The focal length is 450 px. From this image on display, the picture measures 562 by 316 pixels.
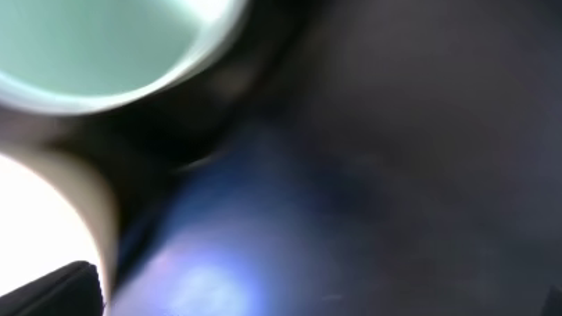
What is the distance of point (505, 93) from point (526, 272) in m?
0.09

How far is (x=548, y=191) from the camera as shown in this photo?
0.21 metres

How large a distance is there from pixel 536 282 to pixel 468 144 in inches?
3.25

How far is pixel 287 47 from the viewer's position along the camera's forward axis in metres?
0.20

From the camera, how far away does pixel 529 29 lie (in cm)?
19.9

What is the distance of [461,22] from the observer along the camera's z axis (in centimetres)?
20.0

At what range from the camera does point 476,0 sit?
0.648ft

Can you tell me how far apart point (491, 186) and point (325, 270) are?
92 mm

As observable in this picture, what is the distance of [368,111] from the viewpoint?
0.21 m

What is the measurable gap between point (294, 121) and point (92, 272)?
12.5 centimetres

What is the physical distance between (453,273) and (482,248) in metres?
0.02

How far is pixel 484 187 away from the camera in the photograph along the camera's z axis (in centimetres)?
21.5

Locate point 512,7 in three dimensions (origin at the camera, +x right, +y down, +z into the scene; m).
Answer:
(0.107, -0.070, 0.198)

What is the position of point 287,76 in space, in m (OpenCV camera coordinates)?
(0.004, -0.037, 0.204)

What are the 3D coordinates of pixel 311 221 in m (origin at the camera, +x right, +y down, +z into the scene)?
(0.015, 0.030, 0.217)

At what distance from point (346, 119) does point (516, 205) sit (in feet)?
0.32

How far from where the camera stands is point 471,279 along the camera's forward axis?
224 mm

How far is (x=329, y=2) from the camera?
0.20 metres
